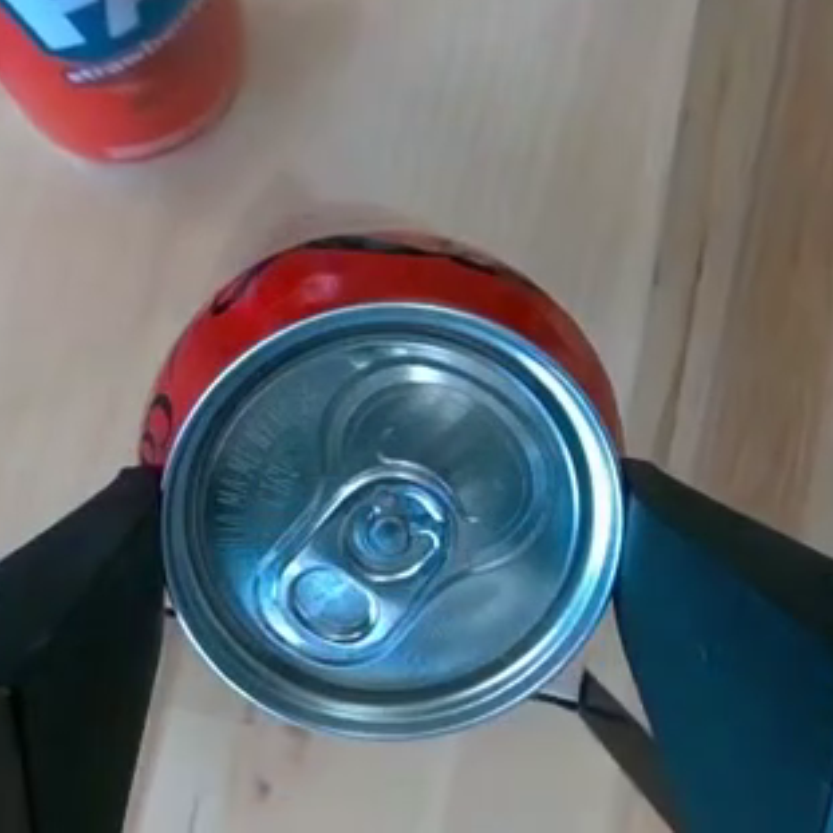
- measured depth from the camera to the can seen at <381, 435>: 8.8cm
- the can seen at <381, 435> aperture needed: 4.7cm
